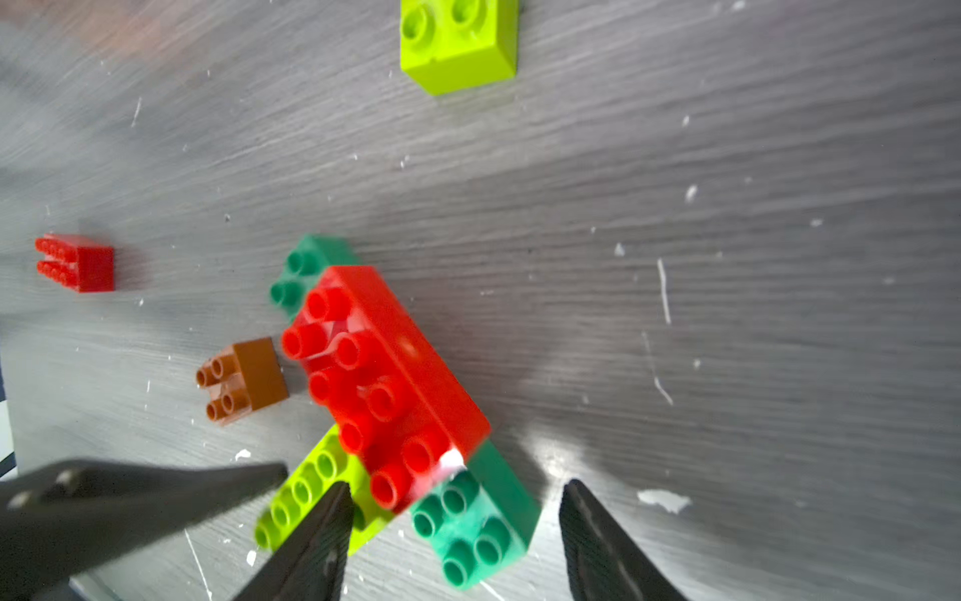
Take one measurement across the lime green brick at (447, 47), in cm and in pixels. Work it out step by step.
True size ≈ 3.5 cm
Edge pixels: (401, 47), (517, 47)
Apparent size = 517 − 401 = 116 px
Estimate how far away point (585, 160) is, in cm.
9.9
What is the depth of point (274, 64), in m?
0.155
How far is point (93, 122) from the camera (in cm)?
24.8
